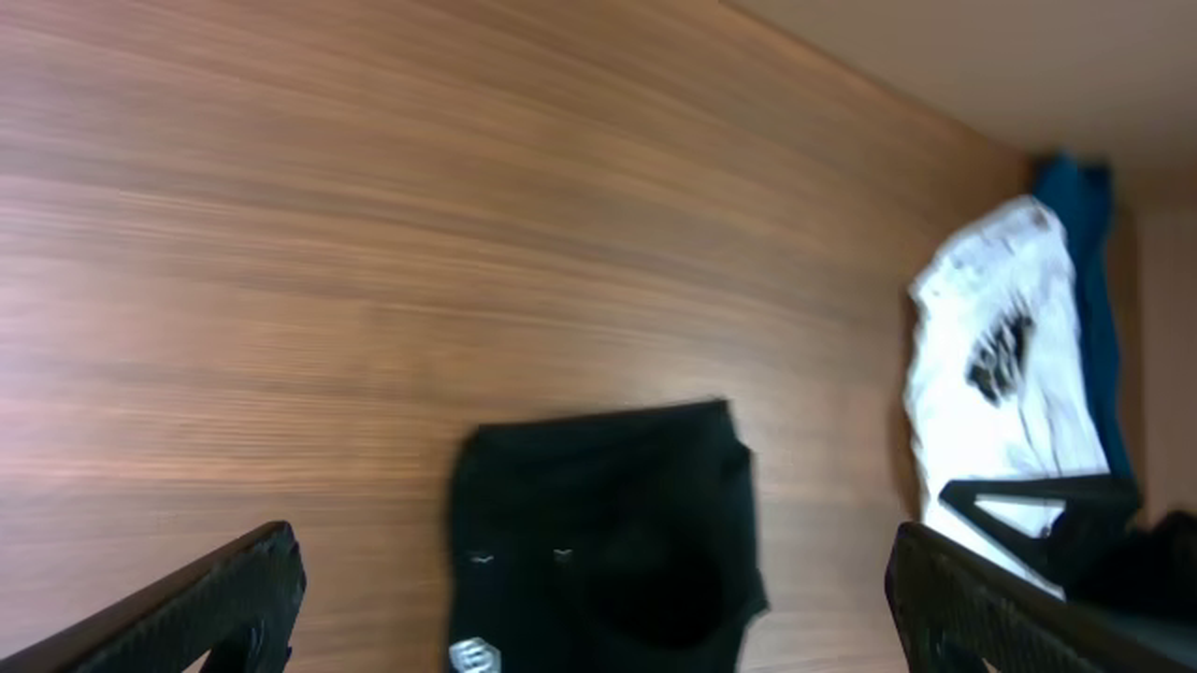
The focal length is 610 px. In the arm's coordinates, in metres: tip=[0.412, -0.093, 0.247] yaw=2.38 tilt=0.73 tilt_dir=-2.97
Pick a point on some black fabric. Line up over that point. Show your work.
Black fabric: at (605, 511)
Where the gripper would land: (366, 445)
Error right in the picture ≈ 0.145 m
Error up in the picture ≈ -0.044 m
Picture right, in the arm's axes = (cos(yaw), sin(yaw)) = (cos(2.38), sin(2.38)) = (-0.724, 0.690)
Picture up, in the arm's axes = (-sin(yaw), cos(yaw)) = (-0.690, -0.724)
Move = error right × picture right + error up × picture up = 0.145 × (-0.724, 0.690) + (-0.044) × (-0.690, -0.724) = (-0.075, 0.132) m
Target = tip + move = (0.412, -0.093) + (-0.075, 0.132) = (0.337, 0.039) m
Length of the move = √((-0.075)² + 0.132²) = 0.152 m
Already lined up (within 0.02 m)? 0.152 ≥ 0.02, so no
